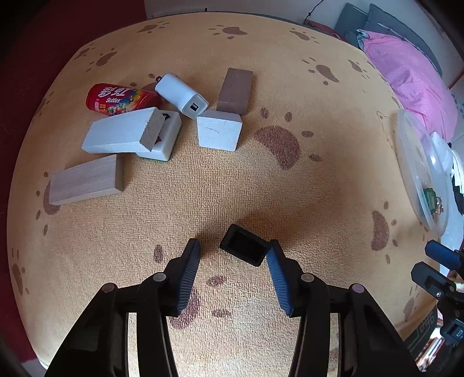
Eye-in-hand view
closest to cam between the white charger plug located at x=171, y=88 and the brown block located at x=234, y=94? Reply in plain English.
Between the white charger plug located at x=171, y=88 and the brown block located at x=234, y=94, the one closer to the camera is the white charger plug.
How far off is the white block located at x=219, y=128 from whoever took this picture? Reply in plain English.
The camera depth at the white block located at x=219, y=128 is 4.5 inches.
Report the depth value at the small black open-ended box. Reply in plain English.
The small black open-ended box lies at roughly 4.3 inches from the camera.
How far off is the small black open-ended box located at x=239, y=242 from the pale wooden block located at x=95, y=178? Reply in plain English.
Going straight from the pale wooden block located at x=95, y=178 to the small black open-ended box located at x=239, y=242 covers 4.8 inches.
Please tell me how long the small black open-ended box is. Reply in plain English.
A ruler laid along the small black open-ended box would read about 1.1 inches.
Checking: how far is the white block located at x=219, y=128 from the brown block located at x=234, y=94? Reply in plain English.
Straight-line distance, the white block located at x=219, y=128 to the brown block located at x=234, y=94: 2.2 inches.
